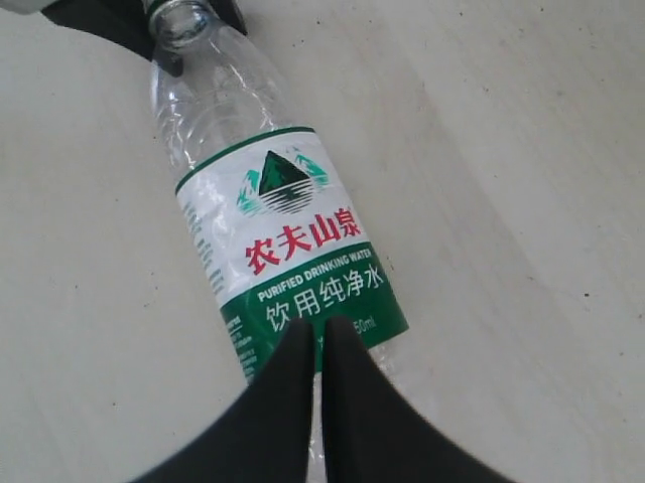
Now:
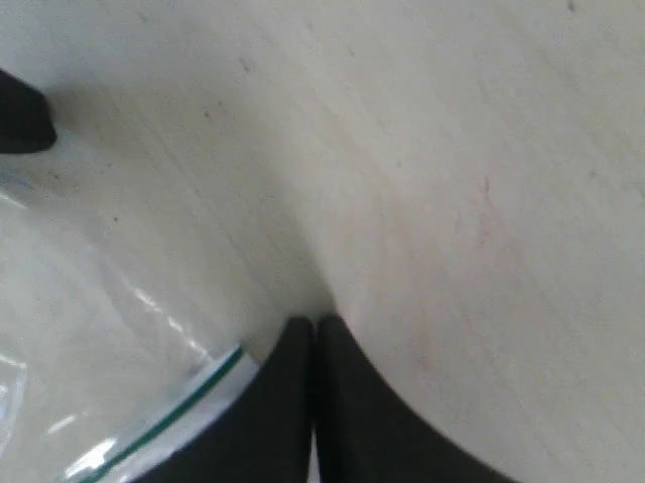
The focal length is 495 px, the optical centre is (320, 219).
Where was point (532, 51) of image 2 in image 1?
[439, 45]
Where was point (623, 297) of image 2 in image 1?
[465, 135]
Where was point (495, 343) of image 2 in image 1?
[416, 156]
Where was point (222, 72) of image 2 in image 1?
[315, 41]
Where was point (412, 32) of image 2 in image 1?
[397, 34]
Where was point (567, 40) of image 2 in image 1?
[451, 43]
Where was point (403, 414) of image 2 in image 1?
on the gripper
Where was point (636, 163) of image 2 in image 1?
[471, 85]
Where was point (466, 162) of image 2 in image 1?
[412, 82]
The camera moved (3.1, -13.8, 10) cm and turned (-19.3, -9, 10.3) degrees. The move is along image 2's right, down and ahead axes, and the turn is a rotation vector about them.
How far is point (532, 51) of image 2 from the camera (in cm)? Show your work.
In image 1: (439, 45)
Lens distortion: small
With the camera's turn undone = (439, 45) rotated by (19.3, 9, -10.3) degrees = (502, -229)
Shift in y = -229 − 51 = -280 px
Pixels from centre = -229 − 219 = -448 px
Depth = (focal length × move down − pixels from centre × move ahead) / shift = (495 × (-13.8) − (-448) × 10) / (-280) = (-6831 − (-4480)) / (-280) = -2351 / (-280) = 8.4 cm
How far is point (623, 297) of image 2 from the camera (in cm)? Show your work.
In image 1: (465, 135)
Lens distortion: small
With the camera's turn undone = (465, 135) rotated by (19.3, 9, -10.3) degrees = (544, -106)
Shift in y = -106 − 297 = -403 px
Pixels from centre = -106 − 219 = -325 px
Depth = (focal length × move down − pixels from centre × move ahead) / shift = (495 × (-13.8) − (-325) × 10) / (-403) = (-6831 − (-3250)) / (-403) = -3581 / (-403) = 8.9 cm
